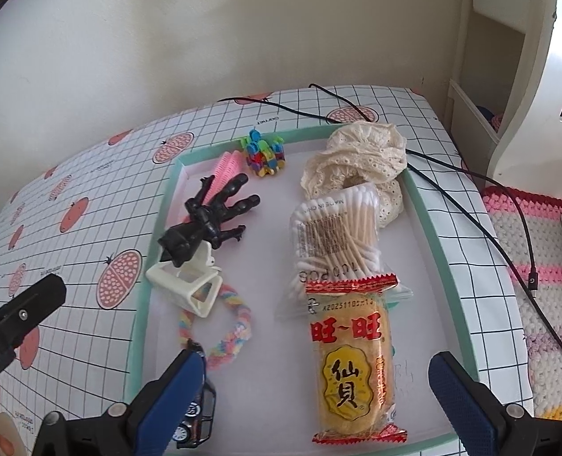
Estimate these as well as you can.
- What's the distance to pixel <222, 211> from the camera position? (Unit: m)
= 0.217
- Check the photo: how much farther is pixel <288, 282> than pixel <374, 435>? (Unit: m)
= 0.099
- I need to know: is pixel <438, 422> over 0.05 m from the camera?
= Yes
